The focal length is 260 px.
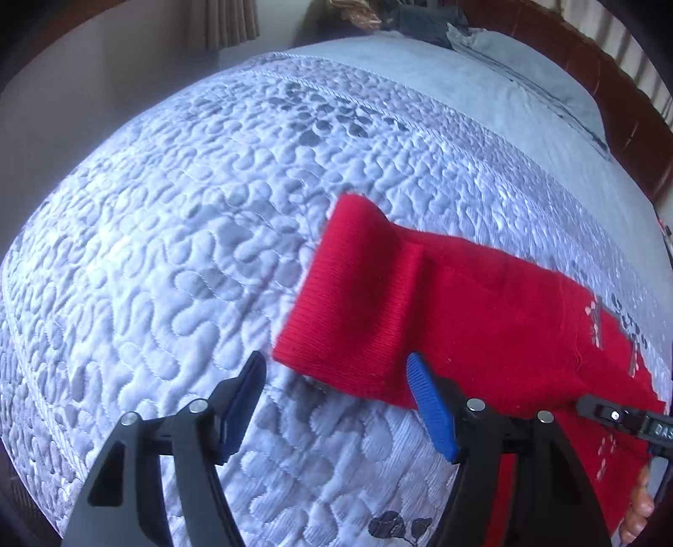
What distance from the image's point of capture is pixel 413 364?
0.382ft

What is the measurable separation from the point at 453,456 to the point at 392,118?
0.353 meters

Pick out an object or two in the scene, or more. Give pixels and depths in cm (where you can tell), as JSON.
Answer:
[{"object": "grey pillow", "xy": [525, 71]}, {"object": "quilted bedcover", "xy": [189, 235], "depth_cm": 16.9}, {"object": "red knit garment", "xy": [483, 319], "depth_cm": 16.4}]

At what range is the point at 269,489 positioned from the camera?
0.346 ft

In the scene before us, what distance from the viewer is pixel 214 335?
141 millimetres

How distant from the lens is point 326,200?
0.202 m

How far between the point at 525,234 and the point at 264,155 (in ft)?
0.953

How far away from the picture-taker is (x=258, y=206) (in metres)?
0.191

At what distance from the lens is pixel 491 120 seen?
1.191ft

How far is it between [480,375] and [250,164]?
0.822 feet

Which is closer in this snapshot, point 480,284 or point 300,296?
point 300,296

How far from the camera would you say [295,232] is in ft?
0.607

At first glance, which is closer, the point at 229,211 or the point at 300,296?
the point at 300,296

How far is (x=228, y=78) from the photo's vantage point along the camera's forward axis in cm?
29.6

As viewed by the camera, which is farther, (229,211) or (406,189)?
(406,189)

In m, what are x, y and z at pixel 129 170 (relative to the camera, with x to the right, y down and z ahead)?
(-0.216, -0.122, 0.186)

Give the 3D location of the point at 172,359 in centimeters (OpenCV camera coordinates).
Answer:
(-9.7, 4.3, 12.7)

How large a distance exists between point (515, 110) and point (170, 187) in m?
0.764
